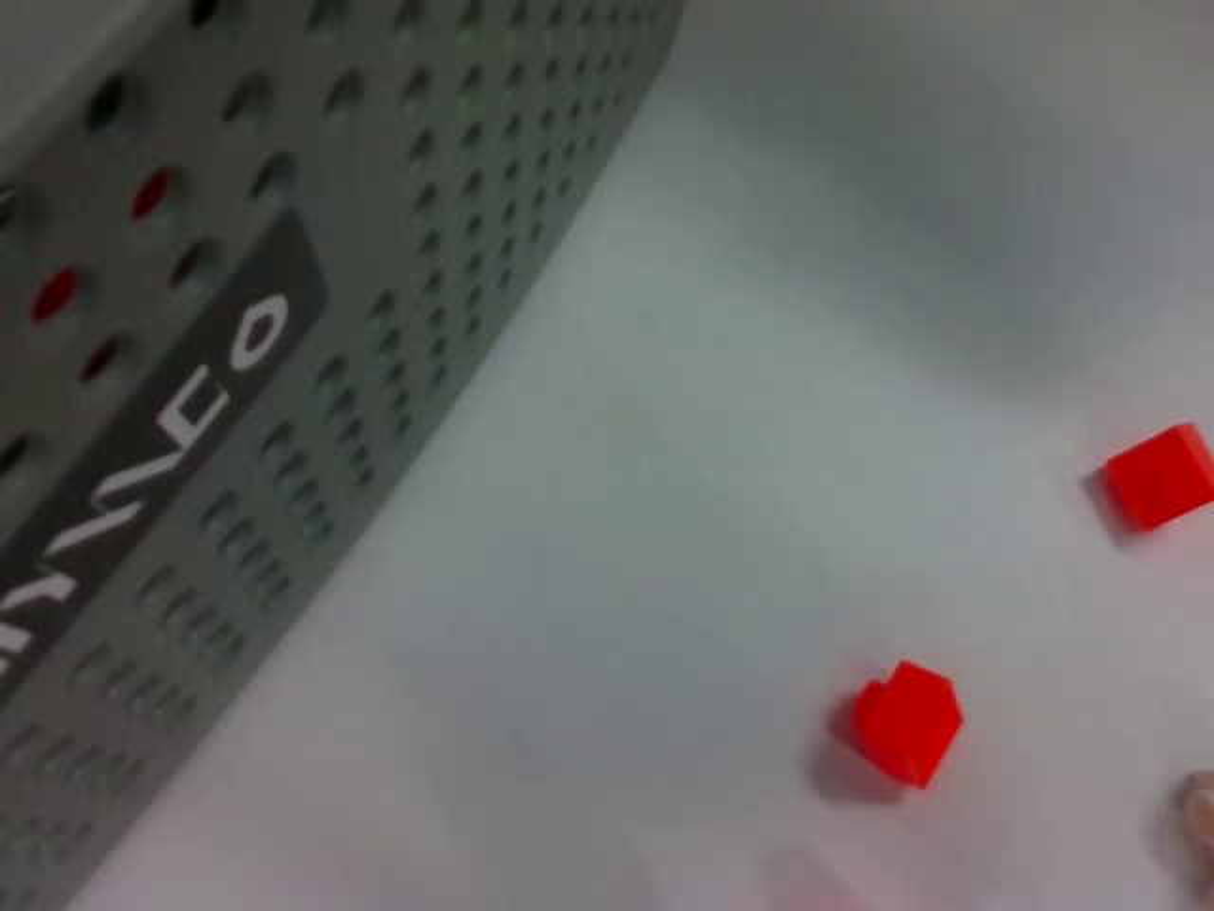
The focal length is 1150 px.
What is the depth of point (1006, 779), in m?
0.207
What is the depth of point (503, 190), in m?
0.158
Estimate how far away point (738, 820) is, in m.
0.199
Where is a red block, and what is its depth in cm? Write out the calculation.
Location: (1161, 479)
Endpoints: (1145, 440), (1182, 513)
Apparent span = sqrt((1182 - 1145)^2 + (513 - 440)^2) = 82 px
True span ≈ 1.5 cm
Distance = focal length * true span / apparent span = 1150 * 1.5 / 82 = 21.0 cm
